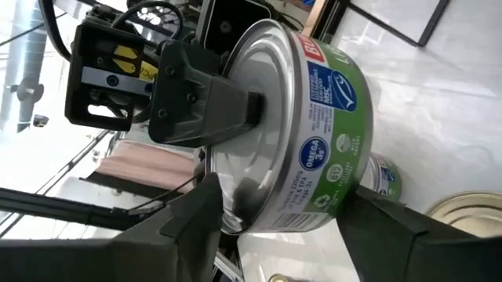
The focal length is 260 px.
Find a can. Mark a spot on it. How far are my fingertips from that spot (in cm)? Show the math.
Where the fingertips would meet: pixel (278, 186), depth ≈ 10.9 cm
Can: pixel (288, 167), depth ≈ 7.8 cm
Forward = object depth - fingertip depth = 7.8 - 10.9 = -3.1 cm
Right of the fingertips ≈ 0.0 cm
Down from the fingertips ≈ -1.1 cm
Straight-line distance = √(forward² + right² + down²) = √((-3.1)² + 0.0² + (-1.1)²) = 3.3 cm
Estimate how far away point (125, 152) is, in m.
3.029
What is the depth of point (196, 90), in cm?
14.7
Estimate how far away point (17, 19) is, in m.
2.339
